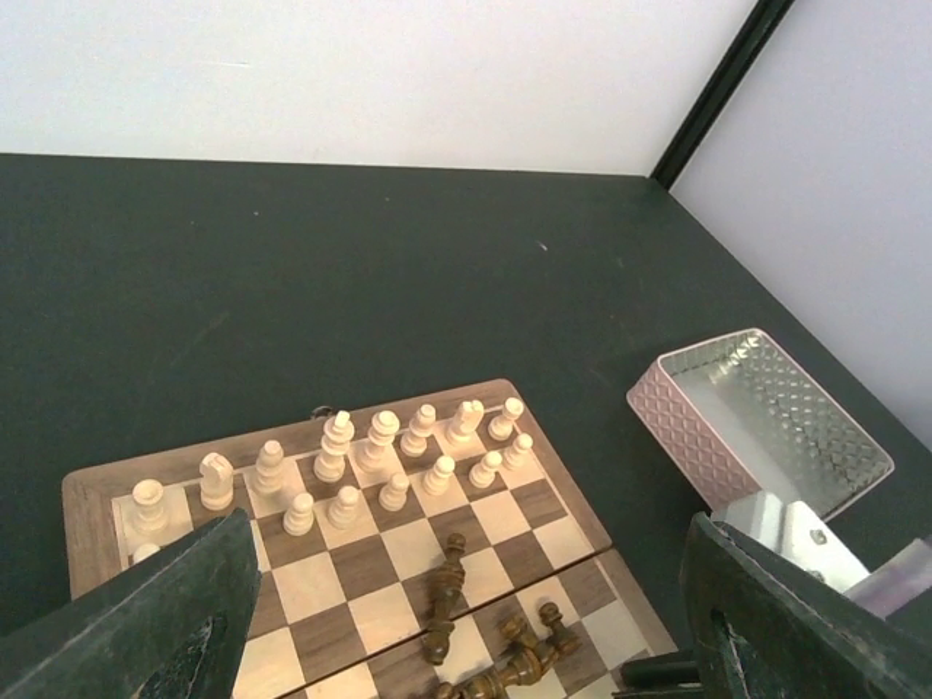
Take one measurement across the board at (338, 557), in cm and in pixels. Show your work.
Physical span: about 14.3 cm
Opposite edges: (309, 422), (361, 662)
Span in the image = sqrt((361 - 309)^2 + (662 - 422)^2) = 246 px
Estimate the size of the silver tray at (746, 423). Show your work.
Physical span: about 20.2 cm
Opposite edges: (671, 352), (833, 514)
Span in the image = sqrt((833 - 671)^2 + (514 - 352)^2) = 229 px
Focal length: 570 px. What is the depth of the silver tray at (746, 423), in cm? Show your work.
Distance from the camera = focal length * physical span / span in the image = 570 * 20.2 / 229 = 50.3 cm
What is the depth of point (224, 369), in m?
0.393
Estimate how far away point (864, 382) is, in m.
0.706
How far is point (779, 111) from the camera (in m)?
0.753
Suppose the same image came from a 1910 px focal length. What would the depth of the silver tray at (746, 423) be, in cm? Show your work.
Distance from the camera = focal length * physical span / span in the image = 1910 * 20.2 / 229 = 168.5 cm
